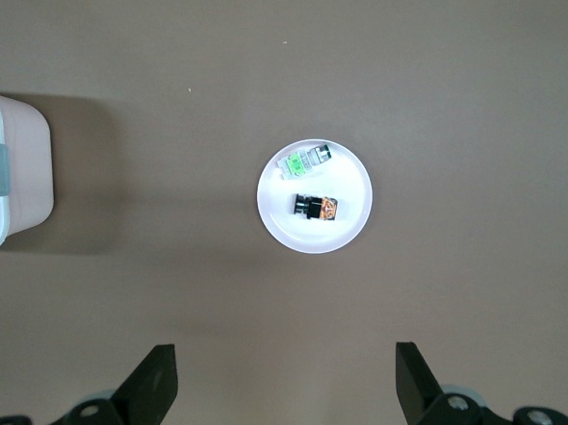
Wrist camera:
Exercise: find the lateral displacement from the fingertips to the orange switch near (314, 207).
About 2.1 centimeters right, I think.
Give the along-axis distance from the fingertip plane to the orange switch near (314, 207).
That'd be 43.2 centimeters.
